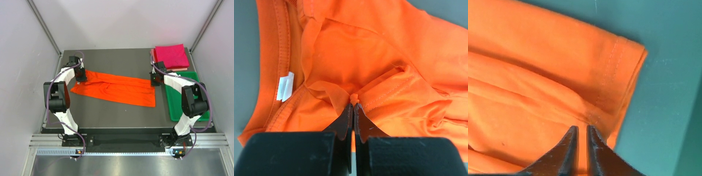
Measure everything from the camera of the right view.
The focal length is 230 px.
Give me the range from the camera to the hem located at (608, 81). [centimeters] 15.8 centimeters
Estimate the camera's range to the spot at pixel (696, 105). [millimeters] 165 millimeters
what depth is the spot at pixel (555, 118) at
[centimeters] 17.3 centimeters
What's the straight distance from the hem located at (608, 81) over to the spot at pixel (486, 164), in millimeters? 122 millimeters
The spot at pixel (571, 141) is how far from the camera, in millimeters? 120 millimeters
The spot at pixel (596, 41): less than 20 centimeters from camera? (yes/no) yes
